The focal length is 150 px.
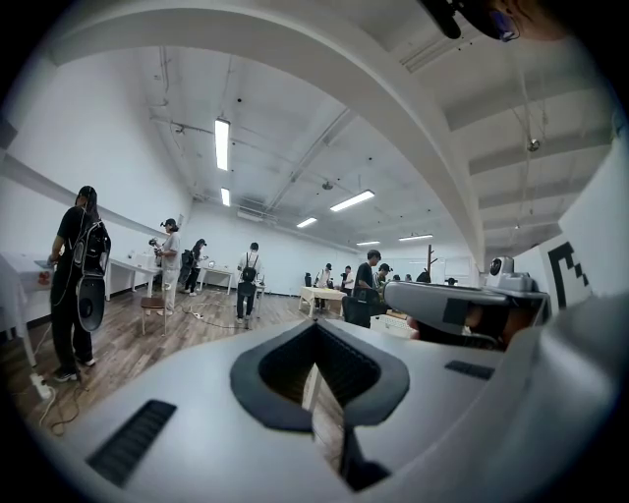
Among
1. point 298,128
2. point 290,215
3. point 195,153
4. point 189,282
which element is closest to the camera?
point 298,128

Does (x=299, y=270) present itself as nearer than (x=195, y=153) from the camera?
No

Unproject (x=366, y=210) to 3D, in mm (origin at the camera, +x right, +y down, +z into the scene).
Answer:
(1695, -1292, 4750)

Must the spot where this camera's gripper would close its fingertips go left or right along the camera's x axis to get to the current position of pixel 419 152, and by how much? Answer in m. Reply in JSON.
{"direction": "right", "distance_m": 0.650}

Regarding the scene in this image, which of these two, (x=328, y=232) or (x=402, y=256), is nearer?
(x=402, y=256)

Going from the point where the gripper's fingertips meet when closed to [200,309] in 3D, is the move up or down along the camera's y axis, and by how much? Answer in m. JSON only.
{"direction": "down", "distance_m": 1.336}

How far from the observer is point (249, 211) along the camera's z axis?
17.931 ft

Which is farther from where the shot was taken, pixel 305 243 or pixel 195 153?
pixel 305 243

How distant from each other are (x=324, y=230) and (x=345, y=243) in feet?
3.86

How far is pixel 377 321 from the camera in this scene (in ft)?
3.90

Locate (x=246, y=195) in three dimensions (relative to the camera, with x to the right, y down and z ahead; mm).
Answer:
(-2445, -1877, 4787)

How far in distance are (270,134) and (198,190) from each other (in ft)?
12.17

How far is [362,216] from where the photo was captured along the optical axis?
17.120 ft

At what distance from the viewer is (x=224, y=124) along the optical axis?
4.512ft

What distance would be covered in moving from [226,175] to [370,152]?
3.71m

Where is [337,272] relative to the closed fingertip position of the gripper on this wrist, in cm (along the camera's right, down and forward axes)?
(98.1, 100.9, 645.6)

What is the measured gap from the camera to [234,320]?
2768 millimetres

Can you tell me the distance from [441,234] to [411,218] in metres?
1.85

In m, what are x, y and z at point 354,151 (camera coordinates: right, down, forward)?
(0.746, -1.882, 2.513)

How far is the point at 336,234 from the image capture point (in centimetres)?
710.7

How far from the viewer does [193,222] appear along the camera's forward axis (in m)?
4.63

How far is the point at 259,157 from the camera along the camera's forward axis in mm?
2870

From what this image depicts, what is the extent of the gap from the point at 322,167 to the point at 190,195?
4689 millimetres

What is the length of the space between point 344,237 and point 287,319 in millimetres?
5008

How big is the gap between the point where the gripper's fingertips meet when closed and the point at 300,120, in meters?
2.78

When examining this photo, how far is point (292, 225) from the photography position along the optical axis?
6.32 meters

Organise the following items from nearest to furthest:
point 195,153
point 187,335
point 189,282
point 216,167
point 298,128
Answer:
point 187,335 < point 298,128 < point 195,153 < point 216,167 < point 189,282
